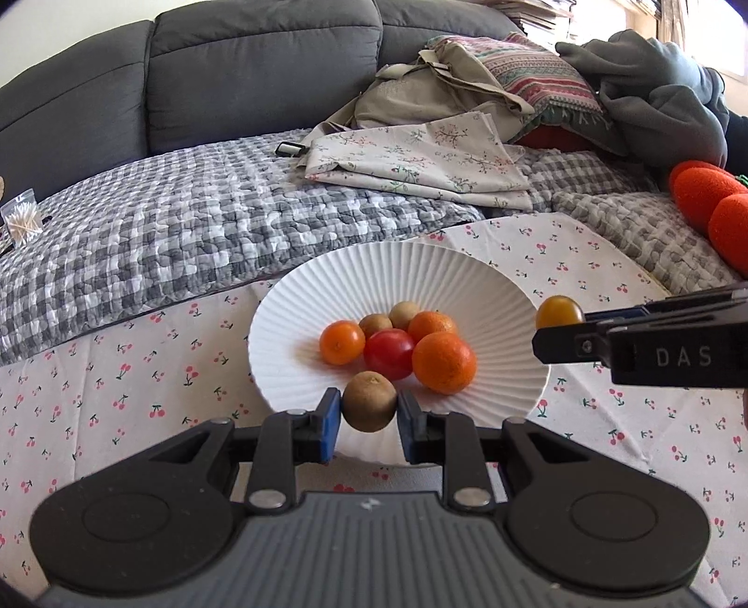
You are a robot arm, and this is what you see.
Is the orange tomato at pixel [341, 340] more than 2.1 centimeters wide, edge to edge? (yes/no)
Yes
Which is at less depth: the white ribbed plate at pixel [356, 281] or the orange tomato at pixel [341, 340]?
That's the orange tomato.
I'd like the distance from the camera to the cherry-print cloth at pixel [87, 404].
It's about 22.5 centimeters away.
